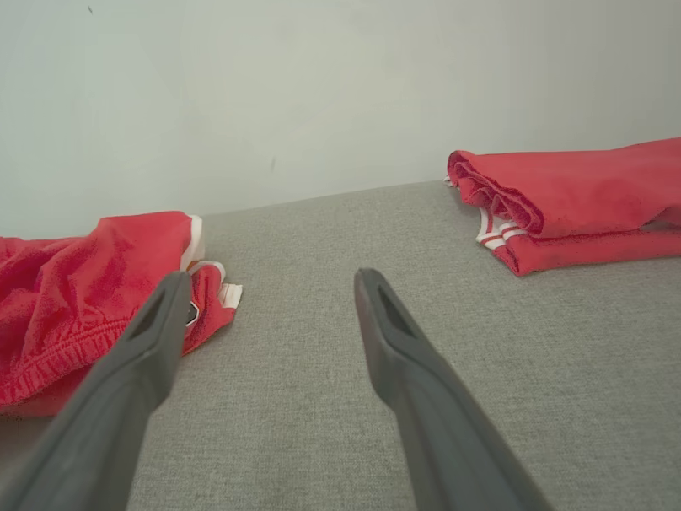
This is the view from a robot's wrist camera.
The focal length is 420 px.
### Along the viewing direction, how far away is pixel (524, 8)? Tell me briefly.
Maybe 50.2 cm.

### Guess how far the garment at (33, 317) is from the lens. Answer in a sentence.
I'd estimate 18.1 cm.

### In this picture, how far from the camera is pixel (279, 363)? Tell me briefly.
Approximately 23.0 cm.

### What's the depth of pixel (382, 30) in this frame? Tell me briefly.
Looks like 51.0 cm.

### How much distance separates the camera from pixel (608, 204)? Tell me briefly.
Maybe 27.2 cm.

### How much deeper does pixel (55, 266) sit in the image than pixel (417, 355)? Answer in a sentence.
That's about 11.4 cm.

